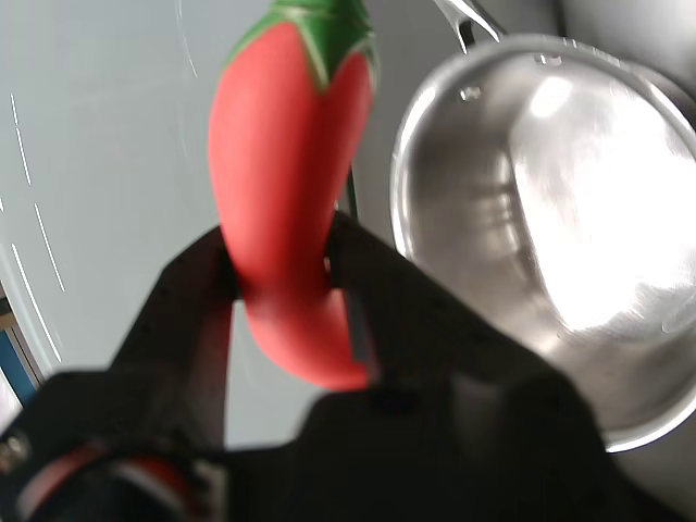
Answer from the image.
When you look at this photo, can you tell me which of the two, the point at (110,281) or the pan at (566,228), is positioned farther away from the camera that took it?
point at (110,281)
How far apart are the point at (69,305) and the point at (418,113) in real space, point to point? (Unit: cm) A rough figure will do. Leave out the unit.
34
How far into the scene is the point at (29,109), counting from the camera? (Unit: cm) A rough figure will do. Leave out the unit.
31
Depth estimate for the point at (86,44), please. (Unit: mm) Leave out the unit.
322
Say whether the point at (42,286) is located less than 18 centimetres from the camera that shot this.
nope
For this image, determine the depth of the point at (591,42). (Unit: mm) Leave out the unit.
216
